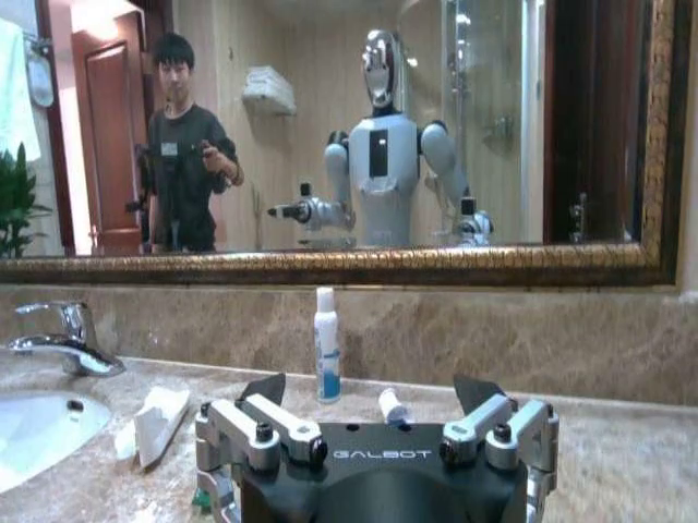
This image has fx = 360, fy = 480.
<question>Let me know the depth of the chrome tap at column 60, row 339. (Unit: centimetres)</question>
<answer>Roughly 68.5 centimetres.</answer>
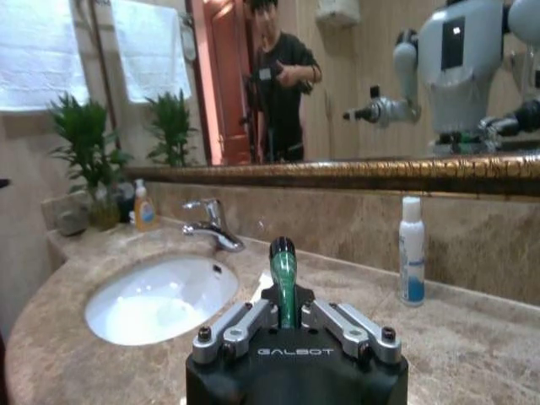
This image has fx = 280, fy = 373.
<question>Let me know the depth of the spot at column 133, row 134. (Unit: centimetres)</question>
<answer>Roughly 160.7 centimetres.</answer>
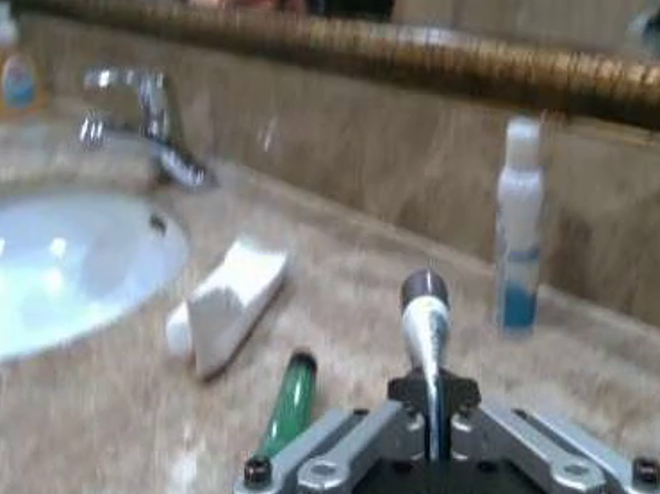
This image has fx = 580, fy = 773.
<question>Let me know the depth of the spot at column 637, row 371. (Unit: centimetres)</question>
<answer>Roughly 44.7 centimetres.</answer>
